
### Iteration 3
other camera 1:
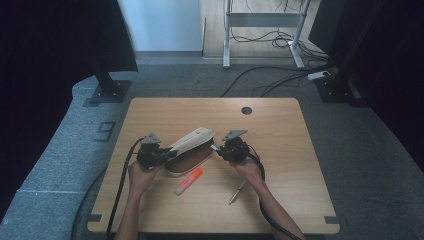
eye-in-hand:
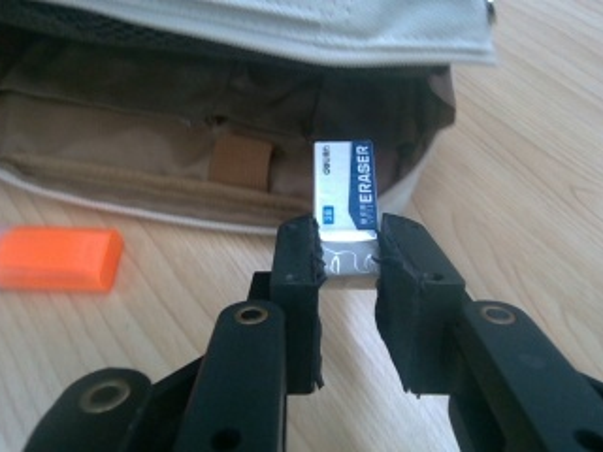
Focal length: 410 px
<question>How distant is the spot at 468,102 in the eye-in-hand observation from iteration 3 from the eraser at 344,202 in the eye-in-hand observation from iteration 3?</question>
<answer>~14.2 cm</answer>
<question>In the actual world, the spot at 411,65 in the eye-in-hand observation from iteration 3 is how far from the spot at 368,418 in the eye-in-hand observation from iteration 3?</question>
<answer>~11.5 cm</answer>

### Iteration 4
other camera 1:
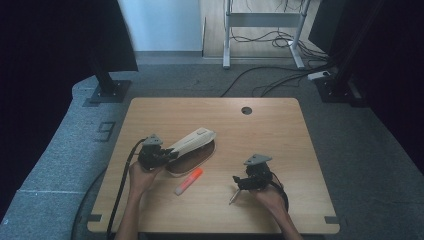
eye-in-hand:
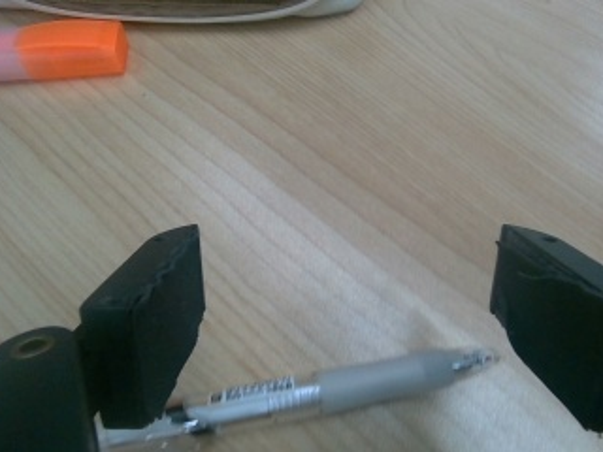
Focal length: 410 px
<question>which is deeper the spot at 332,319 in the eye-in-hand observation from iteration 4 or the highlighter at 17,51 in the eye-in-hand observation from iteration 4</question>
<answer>The highlighter at 17,51 in the eye-in-hand observation from iteration 4</answer>
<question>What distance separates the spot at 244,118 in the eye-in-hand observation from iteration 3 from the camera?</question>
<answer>~19.0 cm</answer>
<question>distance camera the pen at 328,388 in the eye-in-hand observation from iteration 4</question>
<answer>~11.4 cm</answer>
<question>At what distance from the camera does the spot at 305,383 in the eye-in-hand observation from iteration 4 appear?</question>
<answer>~11.6 cm</answer>
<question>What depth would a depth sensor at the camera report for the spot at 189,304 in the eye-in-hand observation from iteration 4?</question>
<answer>~8.5 cm</answer>
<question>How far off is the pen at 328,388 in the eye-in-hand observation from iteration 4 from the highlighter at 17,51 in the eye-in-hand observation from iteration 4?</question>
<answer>~18.2 cm</answer>
